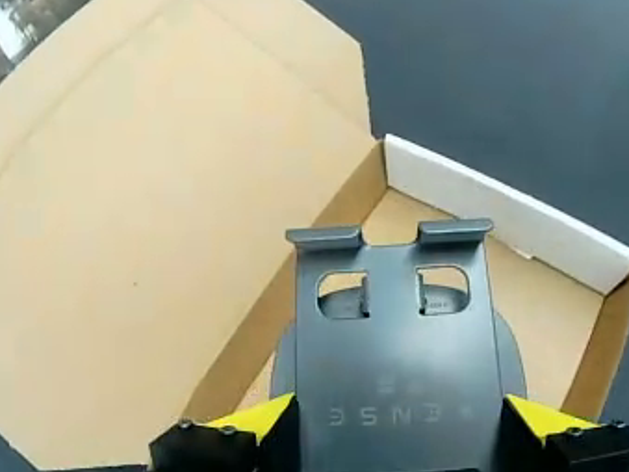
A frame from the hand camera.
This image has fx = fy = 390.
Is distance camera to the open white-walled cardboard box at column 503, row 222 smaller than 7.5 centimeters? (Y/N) N
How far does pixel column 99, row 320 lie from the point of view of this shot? 14.1 centimeters
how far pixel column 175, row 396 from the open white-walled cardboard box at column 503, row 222 16.8 centimeters
